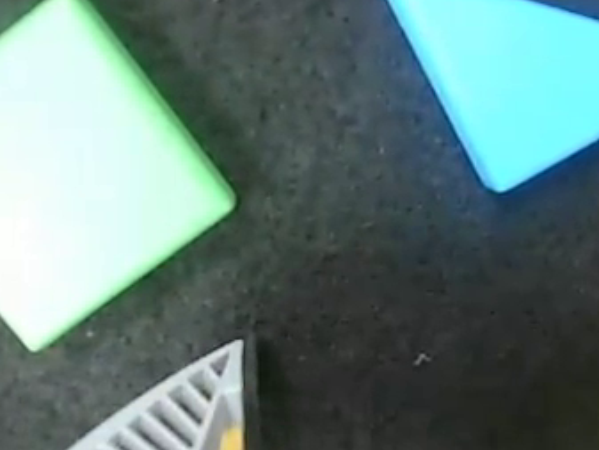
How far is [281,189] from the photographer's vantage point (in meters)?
0.117

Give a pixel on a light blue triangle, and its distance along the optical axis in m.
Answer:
(535, 68), 0.106 m

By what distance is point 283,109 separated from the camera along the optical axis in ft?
0.377

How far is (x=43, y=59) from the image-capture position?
0.339ft

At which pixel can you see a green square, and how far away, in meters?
(47, 166), 0.106 meters

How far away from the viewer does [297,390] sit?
124 millimetres

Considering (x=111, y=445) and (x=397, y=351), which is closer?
(x=111, y=445)

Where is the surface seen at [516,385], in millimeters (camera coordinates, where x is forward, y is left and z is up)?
(125, -33, -25)

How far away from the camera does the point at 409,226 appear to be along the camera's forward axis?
4.68 inches

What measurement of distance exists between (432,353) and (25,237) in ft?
0.202

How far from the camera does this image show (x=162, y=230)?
10.8 cm

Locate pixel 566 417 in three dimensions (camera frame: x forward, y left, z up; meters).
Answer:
(0.126, -0.041, -0.030)

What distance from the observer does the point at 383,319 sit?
0.122 meters

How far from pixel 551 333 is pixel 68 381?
7.4cm

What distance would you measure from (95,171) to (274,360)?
40mm

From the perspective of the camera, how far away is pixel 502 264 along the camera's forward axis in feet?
0.395
